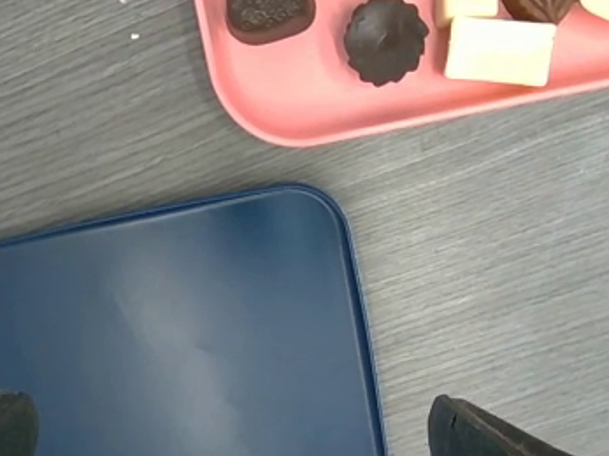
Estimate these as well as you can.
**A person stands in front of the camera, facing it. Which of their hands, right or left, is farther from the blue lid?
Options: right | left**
left

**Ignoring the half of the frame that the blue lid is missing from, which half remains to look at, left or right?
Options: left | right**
left

